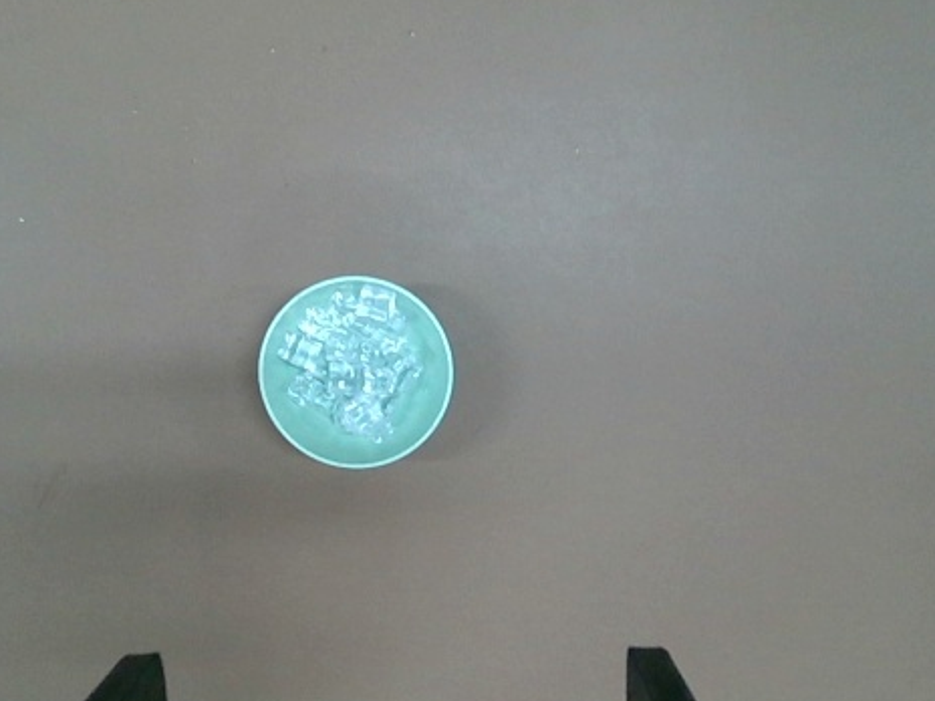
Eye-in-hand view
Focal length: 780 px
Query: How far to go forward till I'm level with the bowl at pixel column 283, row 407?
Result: The bowl is 396 millimetres ahead.
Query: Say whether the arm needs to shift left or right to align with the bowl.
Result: It's left for the bowl.
